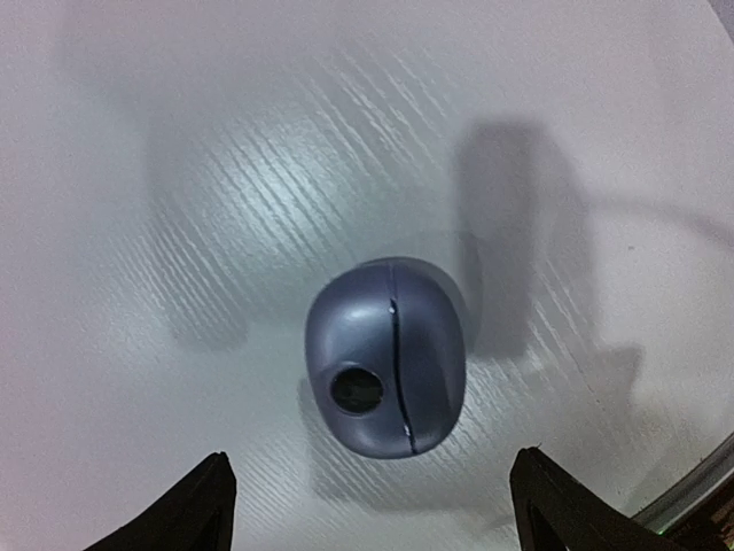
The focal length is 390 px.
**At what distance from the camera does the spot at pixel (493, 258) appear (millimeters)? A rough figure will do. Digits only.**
126

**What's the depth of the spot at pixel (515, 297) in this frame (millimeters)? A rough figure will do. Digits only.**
129

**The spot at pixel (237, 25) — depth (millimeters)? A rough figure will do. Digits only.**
114

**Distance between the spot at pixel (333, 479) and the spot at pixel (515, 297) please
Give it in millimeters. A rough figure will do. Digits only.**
102

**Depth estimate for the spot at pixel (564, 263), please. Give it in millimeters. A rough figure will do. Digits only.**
126

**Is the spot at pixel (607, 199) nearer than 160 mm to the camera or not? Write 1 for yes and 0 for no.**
1

